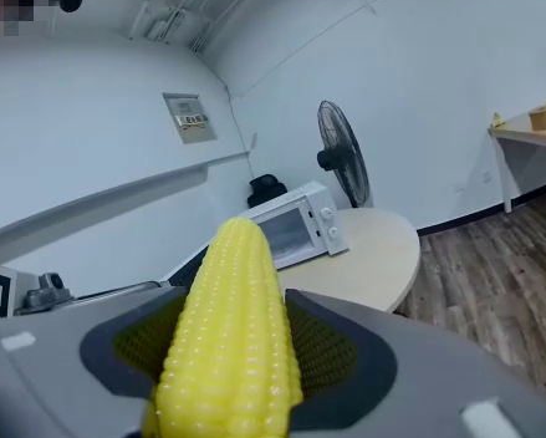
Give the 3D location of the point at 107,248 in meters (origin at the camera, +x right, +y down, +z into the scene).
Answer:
(-1.034, 0.214, 0.911)

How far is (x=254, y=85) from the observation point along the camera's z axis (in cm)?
178.7

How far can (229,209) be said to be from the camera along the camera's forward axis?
173.2 centimetres

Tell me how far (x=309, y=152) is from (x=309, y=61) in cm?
90.2

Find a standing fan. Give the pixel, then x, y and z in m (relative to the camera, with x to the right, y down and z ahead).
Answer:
(338, 157), at (0.474, -0.424, 1.275)

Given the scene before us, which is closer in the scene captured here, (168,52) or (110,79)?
(110,79)

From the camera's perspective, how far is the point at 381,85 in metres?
1.303

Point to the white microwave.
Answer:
(300, 223)

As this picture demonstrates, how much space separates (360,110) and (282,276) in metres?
1.579

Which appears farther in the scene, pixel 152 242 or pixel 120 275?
pixel 152 242

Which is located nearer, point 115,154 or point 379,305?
point 379,305

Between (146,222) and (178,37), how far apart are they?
7.037 ft

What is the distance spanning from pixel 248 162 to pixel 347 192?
1.169 m

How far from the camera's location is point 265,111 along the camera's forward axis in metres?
1.870

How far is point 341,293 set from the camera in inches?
20.72

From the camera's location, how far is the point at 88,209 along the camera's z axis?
0.844 metres

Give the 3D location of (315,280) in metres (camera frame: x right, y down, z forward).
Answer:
(0.146, 0.209, 0.634)

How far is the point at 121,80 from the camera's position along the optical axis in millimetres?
954

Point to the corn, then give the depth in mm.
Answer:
(226, 350), 59 mm

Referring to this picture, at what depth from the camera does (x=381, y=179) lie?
1649mm
